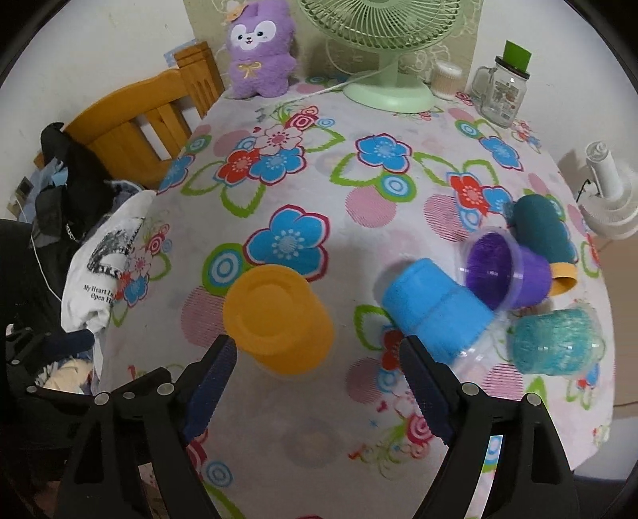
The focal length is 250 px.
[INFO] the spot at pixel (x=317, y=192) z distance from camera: 26.3 cm
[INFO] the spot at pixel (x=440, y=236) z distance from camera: 22.9 cm
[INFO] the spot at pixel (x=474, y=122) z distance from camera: 31.8 cm
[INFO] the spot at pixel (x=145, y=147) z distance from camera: 54.8 cm
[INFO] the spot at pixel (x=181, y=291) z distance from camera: 22.8 cm
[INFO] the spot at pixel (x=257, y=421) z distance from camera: 17.4 cm
